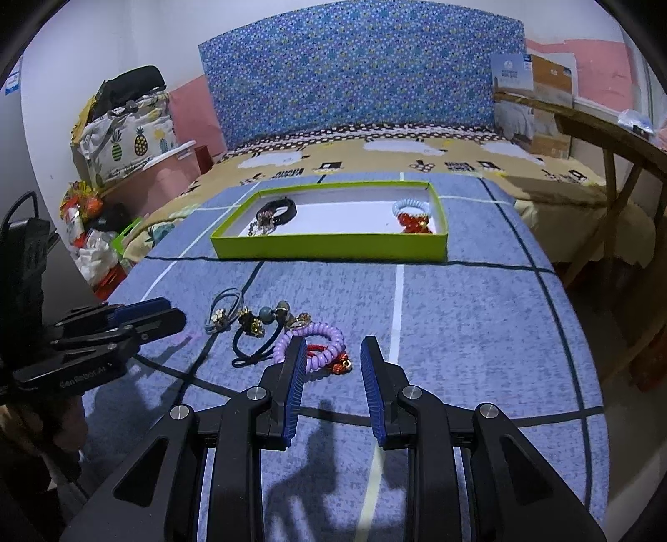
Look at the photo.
- From the point at x=343, y=113, how far is the point at x=471, y=294?
1. 140 centimetres
2. 16 centimetres
3. 67 centimetres
4. 32 centimetres
- 1.
- checking depth order, the point at x=536, y=210 or the point at x=136, y=205 nearer the camera?
1. the point at x=536, y=210
2. the point at x=136, y=205
- 1.
- What distance separates the point at x=396, y=288 from the camera?
1. 37 centimetres
2. 23 centimetres
- 2.
- Quick one: the point at x=147, y=307 nearer the lens than the point at x=343, y=113?
1. No
2. Yes
- 2.
- Please report the distance between the lens and the point at x=375, y=116.
1. 263 centimetres
2. 122 centimetres
- 2.
- Find out if the point at x=471, y=294 is farther than 11 centimetres from the camera
1. Yes
2. No
- 1.
